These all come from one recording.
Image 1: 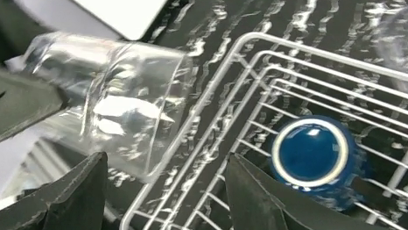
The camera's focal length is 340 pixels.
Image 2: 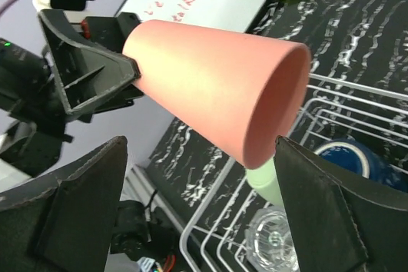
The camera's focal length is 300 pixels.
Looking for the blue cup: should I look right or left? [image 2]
right
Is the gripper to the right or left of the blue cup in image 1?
left
